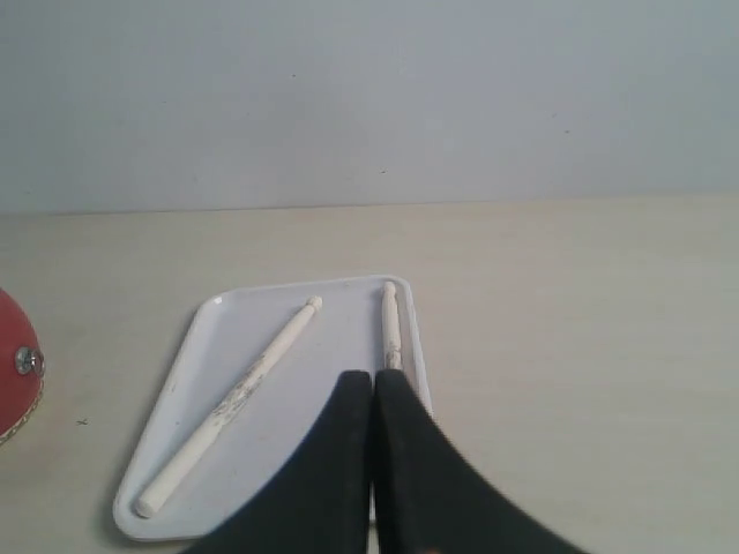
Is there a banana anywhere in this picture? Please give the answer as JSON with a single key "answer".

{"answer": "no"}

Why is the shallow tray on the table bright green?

The tray isn't green; it is a whitish, pale grey colour.

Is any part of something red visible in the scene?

Yes, part of a red rounded object is visible at the left edge.

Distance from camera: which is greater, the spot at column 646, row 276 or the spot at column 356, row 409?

The spot at column 646, row 276

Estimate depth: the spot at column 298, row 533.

63 mm

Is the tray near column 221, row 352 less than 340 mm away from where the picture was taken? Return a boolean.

False

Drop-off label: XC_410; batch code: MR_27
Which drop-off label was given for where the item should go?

The drop-off label is XC_410.

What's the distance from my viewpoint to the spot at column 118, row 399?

435 mm

